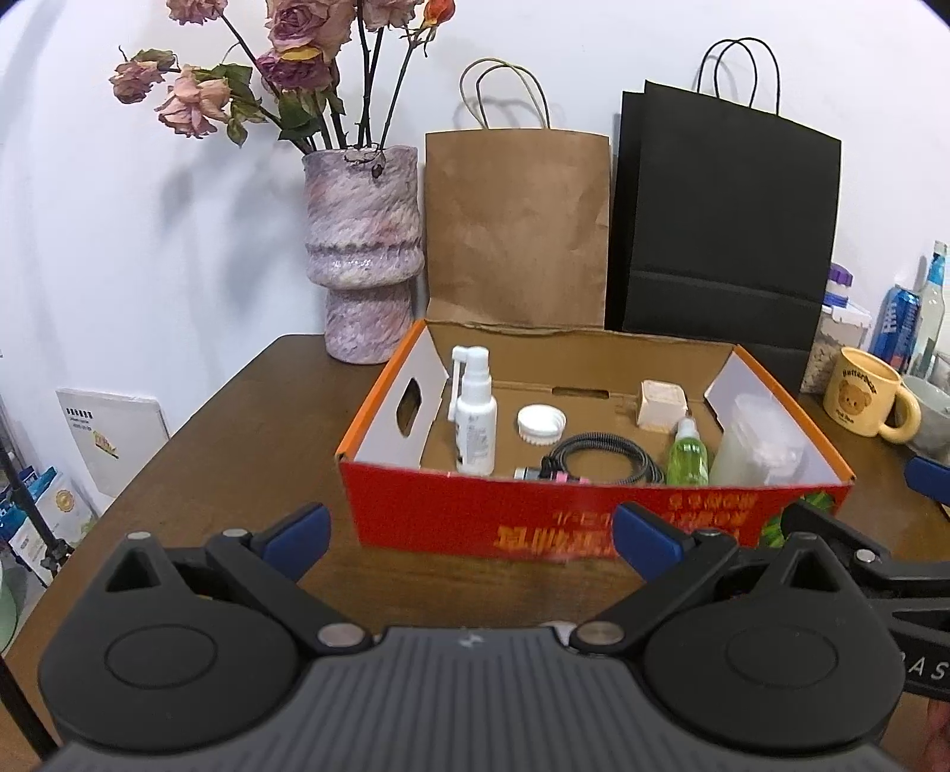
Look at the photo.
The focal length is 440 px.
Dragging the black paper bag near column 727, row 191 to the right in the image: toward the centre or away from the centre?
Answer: away from the centre
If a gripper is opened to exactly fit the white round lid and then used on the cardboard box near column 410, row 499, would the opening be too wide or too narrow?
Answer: too narrow
